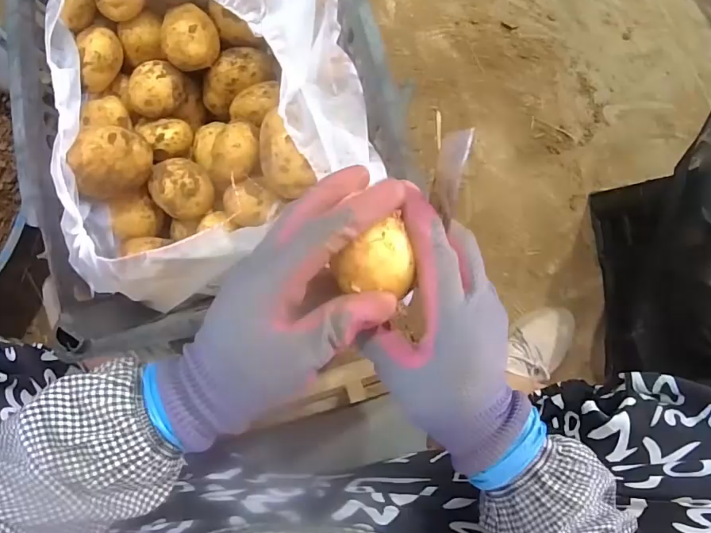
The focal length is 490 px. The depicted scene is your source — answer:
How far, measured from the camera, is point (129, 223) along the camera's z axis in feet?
1.631

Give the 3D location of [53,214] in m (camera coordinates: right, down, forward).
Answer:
(-0.267, -0.050, 0.376)

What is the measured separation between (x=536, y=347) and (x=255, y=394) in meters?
0.508

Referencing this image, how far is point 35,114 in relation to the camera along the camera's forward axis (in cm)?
37.7

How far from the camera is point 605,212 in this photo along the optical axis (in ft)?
2.288

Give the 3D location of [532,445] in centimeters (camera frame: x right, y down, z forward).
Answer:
(11.4, 11.0, 27.8)

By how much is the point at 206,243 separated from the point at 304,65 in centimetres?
17.7

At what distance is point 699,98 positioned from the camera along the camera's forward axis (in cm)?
77.7

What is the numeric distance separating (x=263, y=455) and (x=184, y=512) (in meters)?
0.151

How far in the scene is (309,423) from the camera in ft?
1.568

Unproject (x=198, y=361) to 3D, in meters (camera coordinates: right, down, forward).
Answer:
(-0.080, 0.048, 0.237)

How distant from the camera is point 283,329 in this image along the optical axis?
23.7cm

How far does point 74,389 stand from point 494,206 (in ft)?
1.957

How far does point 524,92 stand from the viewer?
27.01 inches

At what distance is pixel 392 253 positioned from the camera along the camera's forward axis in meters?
0.245

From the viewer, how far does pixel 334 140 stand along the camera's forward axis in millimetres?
401
